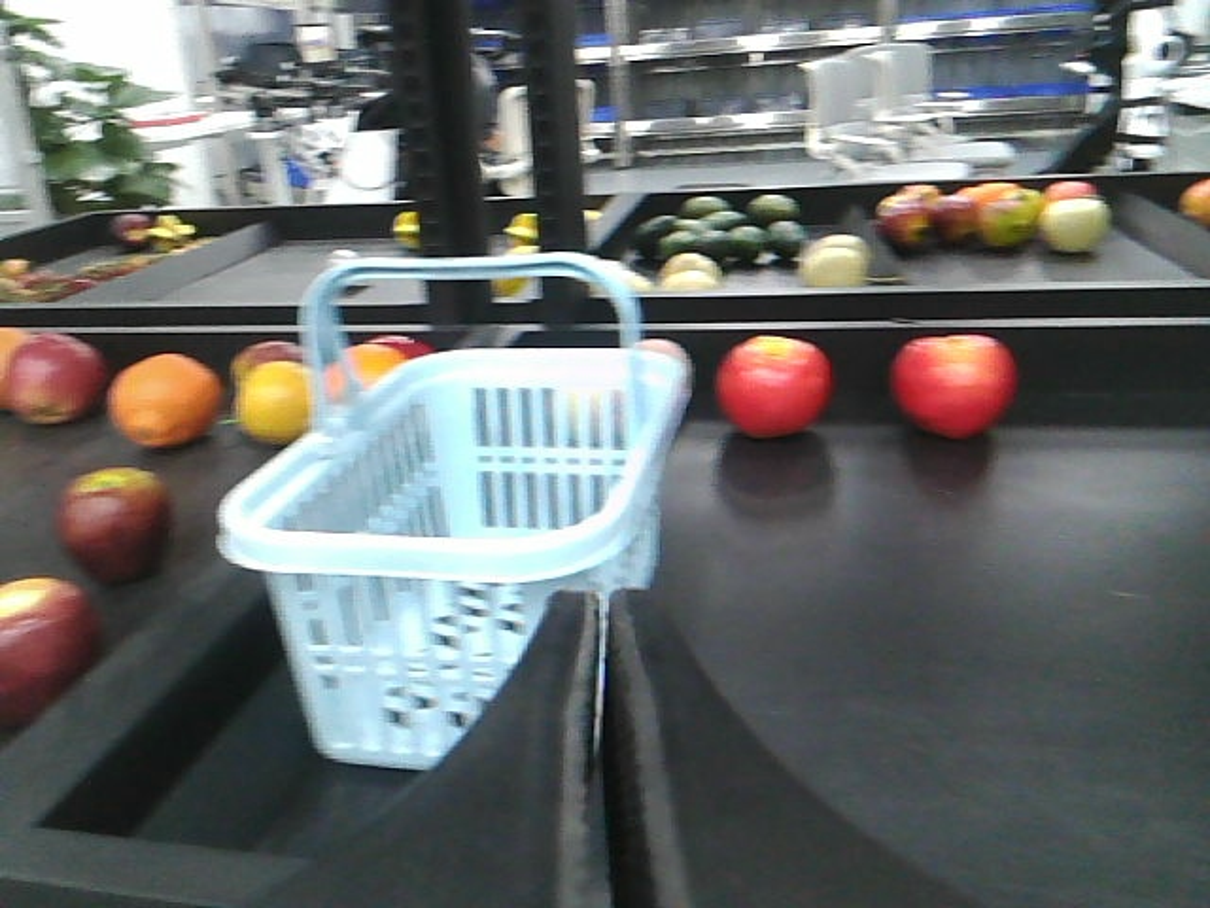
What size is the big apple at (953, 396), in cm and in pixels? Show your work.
Real size ≈ 8.9 cm
Endpoints: (953, 335), (953, 437)
Apparent size = 437 - 335 = 102 px
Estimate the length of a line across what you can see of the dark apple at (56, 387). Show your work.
Real size ≈ 9.6 cm
Endpoints: (56, 333), (56, 422)
Apparent size = 422 - 333 = 89 px
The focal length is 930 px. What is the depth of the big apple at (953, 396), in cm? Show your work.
Distance from the camera = focal length × real size / apparent size = 930 × 8.9 / 102 = 81.1 cm
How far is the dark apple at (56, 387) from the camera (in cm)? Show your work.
Distance from the camera = focal length × real size / apparent size = 930 × 9.6 / 89 = 100.3 cm
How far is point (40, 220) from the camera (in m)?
1.914
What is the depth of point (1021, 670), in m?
0.528
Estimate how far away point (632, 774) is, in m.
0.086
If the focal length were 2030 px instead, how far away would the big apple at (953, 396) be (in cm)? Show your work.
Distance from the camera = focal length × real size / apparent size = 2030 × 8.9 / 102 = 177.1 cm
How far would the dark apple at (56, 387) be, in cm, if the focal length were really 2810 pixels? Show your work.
Distance from the camera = focal length × real size / apparent size = 2810 × 9.6 / 89 = 303.1 cm
